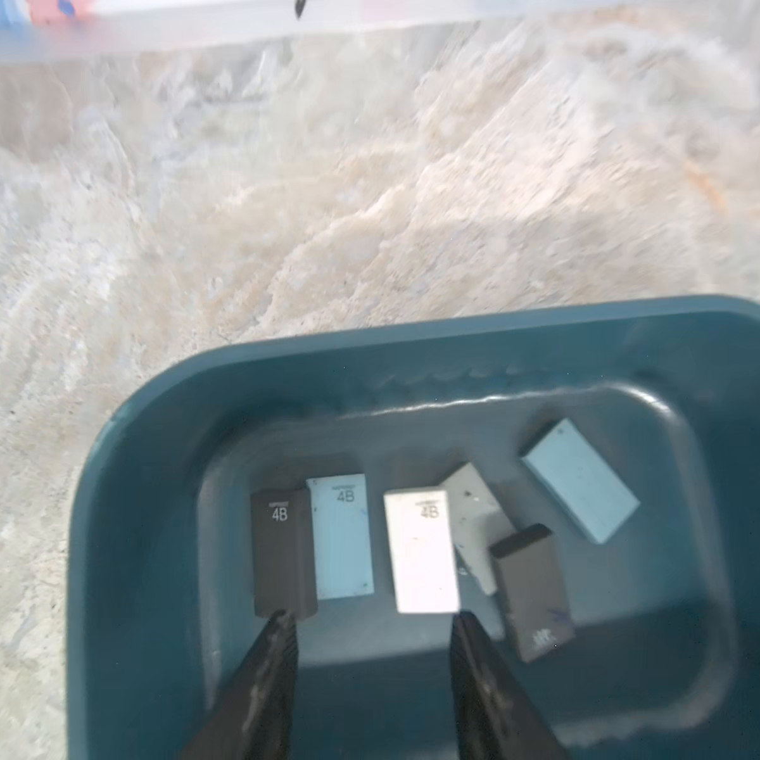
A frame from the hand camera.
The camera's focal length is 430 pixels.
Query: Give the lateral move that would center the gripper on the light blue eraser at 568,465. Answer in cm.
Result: right: 8.0 centimetres
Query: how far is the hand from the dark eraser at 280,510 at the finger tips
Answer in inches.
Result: 3.2 inches
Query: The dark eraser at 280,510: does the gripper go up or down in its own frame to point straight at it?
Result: down
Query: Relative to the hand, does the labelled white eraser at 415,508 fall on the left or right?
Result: right
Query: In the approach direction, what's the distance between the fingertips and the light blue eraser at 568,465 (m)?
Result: 0.083 metres
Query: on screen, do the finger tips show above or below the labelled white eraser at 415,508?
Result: below
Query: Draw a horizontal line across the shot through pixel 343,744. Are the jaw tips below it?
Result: no
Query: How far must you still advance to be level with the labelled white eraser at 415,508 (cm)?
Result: 6.6 centimetres
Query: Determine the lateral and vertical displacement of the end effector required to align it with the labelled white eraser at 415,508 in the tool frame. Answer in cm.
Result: right: 1.5 centimetres, down: 2.6 centimetres
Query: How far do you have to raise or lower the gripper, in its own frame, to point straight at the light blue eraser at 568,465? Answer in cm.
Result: down: 2.1 centimetres
